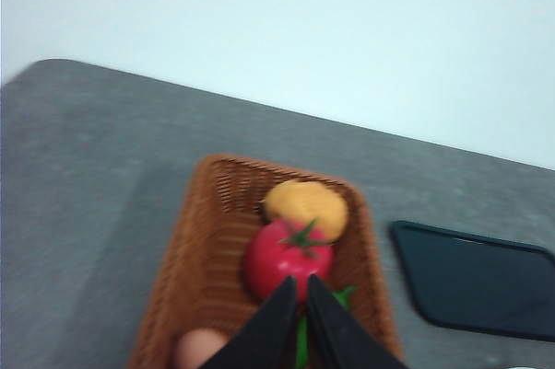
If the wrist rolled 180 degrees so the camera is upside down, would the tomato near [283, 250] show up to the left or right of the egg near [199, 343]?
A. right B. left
B. left
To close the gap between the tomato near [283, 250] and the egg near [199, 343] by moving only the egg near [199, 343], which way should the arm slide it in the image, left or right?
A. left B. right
B. right
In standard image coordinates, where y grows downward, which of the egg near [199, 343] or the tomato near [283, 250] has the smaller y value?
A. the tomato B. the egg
A. the tomato
